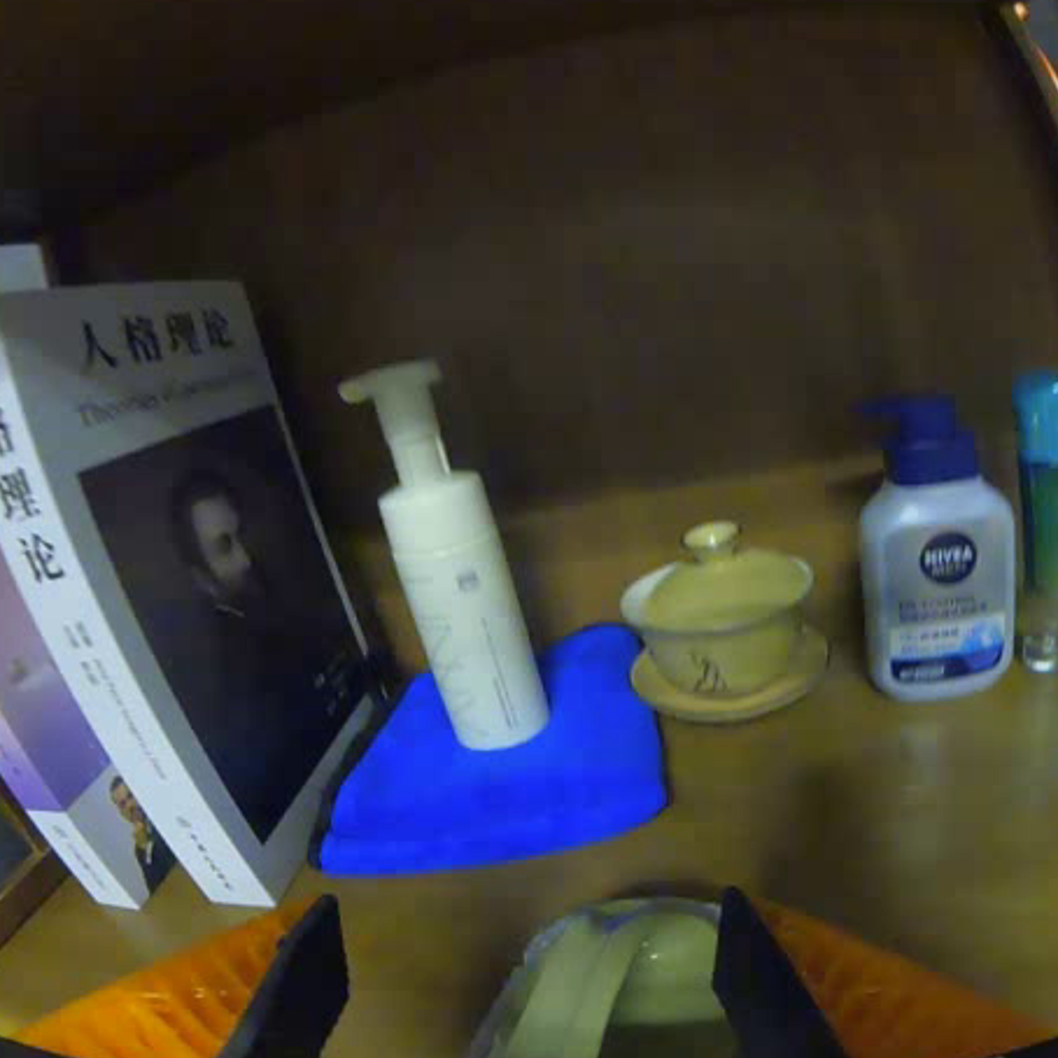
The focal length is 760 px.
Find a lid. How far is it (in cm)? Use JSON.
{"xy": [926, 443], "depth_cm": 24.7}
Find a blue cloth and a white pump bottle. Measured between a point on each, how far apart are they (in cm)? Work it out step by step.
Blue cloth: at (448, 805), depth ≈ 27.4 cm
White pump bottle: at (448, 553), depth ≈ 28.6 cm
Offset across the image ≈ 10.8 cm
Depth offset = 28.6 - 27.4 = 1.2 cm
Straight-line distance = √(offset across the image² + depth offset²) = √(10.8² + 1.2²) = 10.9 cm
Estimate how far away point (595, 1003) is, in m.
0.136
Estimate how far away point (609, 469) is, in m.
0.368
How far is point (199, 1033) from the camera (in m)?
0.084
